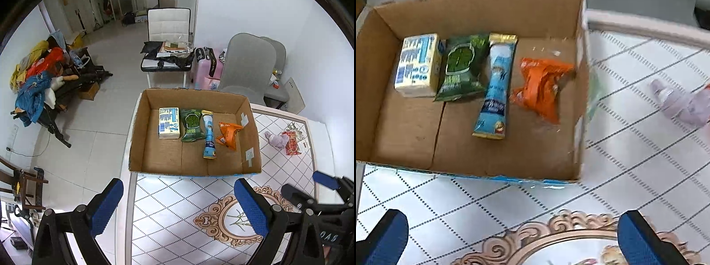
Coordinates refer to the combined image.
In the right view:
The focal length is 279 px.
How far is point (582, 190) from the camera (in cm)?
37.8
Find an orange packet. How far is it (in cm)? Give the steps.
Pixel: (541, 87)
Endpoints: (534, 112), (549, 58)
Span in the image = √((549 − 534)² + (112 − 58)²) = 56 px
Actual span ≈ 8.0 cm
Distance = focal length × actual span / span in the image = 279 × 8.0 / 56 = 39.9 cm
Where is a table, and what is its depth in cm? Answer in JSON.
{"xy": [672, 172], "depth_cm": 36.4}
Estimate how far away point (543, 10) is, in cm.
37.7
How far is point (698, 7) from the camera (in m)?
0.79
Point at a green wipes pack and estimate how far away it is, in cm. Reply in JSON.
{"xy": [462, 68], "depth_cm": 39.4}
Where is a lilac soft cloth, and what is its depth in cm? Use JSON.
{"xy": [683, 103], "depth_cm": 35.2}
